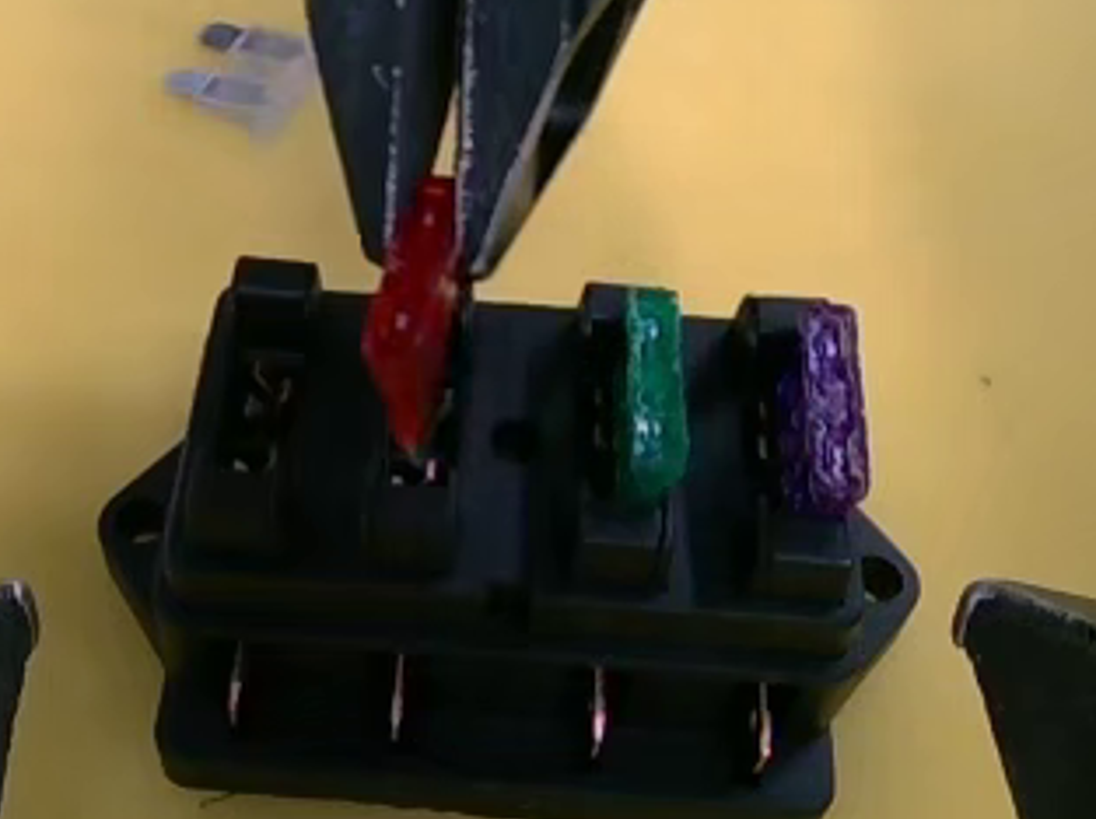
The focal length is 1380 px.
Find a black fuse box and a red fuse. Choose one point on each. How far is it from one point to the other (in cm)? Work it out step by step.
Black fuse box: at (512, 551), depth ≈ 11.4 cm
Red fuse: at (411, 341), depth ≈ 10.5 cm
Offset in the image plane ≈ 1.8 cm
Depth offset = 11.4 − 10.5 = 0.9 cm
Total distance = √(offset in the image plane² + depth offset²) = √(1.8² + 0.9²) = 2.0 cm
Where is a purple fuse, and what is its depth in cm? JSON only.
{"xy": [814, 407], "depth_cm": 11.3}
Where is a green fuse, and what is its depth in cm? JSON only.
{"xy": [642, 383], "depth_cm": 11.2}
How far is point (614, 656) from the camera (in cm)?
11.3
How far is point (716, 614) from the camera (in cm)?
11.1
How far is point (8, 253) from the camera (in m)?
0.171
